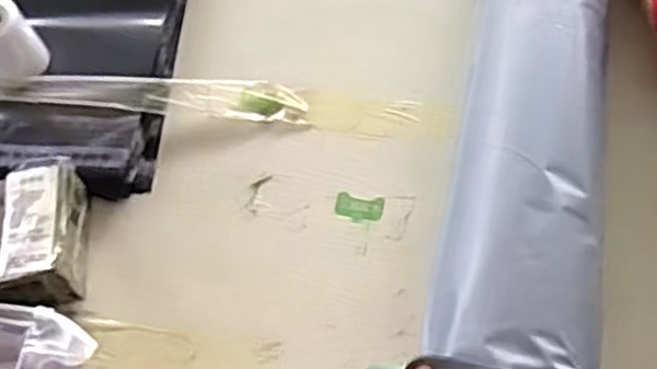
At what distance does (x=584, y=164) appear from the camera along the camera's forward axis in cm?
51.7

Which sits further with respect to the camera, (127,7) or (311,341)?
(127,7)

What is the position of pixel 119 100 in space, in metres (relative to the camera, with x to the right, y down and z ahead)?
(-0.179, -0.074, 0.665)

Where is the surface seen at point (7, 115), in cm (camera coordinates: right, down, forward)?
(-26.9, -5.9, 65.4)

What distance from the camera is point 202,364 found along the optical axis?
0.560 meters

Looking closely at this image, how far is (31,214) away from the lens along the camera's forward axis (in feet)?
1.856

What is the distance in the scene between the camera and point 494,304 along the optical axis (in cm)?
45.9

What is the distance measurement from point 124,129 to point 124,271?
12.4cm

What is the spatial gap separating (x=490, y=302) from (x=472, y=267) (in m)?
0.033

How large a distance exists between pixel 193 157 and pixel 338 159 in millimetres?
125

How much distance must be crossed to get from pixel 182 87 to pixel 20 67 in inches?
5.41

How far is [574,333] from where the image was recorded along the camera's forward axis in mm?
446

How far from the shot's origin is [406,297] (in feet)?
1.855

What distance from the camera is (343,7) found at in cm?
72.2

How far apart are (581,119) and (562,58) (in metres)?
0.061

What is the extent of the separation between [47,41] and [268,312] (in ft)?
1.067

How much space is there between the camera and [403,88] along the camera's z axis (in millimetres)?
667

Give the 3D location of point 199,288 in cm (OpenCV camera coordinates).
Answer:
(-9.8, 8.1, 59.2)

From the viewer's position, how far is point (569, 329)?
44.7cm
